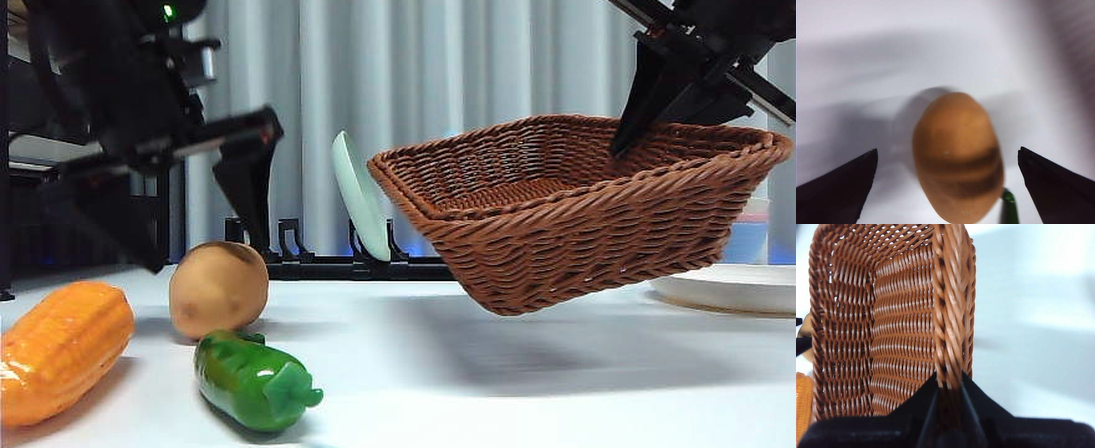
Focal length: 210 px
Question: Depth-wise, the spot at x=922, y=170 or the spot at x=810, y=34: which comes first?
Answer: The spot at x=922, y=170

Question: Depth-wise, the spot at x=833, y=61 or the potato seen at x=957, y=158: which comes first?
Answer: The potato seen at x=957, y=158

Question: Depth-wise, the spot at x=824, y=204 or the spot at x=819, y=85: which comes first?
Answer: The spot at x=824, y=204

Question: Depth-wise, the spot at x=1056, y=195 or the spot at x=899, y=138: which comes first?
Answer: The spot at x=1056, y=195

Question: Give me the direct distance from the spot at x=899, y=138 to the spot at x=922, y=170.
Answer: 0.064m

Question: How far apart, point to point, are the potato seen at x=957, y=158 and the spot at x=824, y=204?
Answer: 0.075m

Question: How far apart, point to point, are the spot at x=1056, y=195 and the spot at x=819, y=85?
Answer: 0.196m

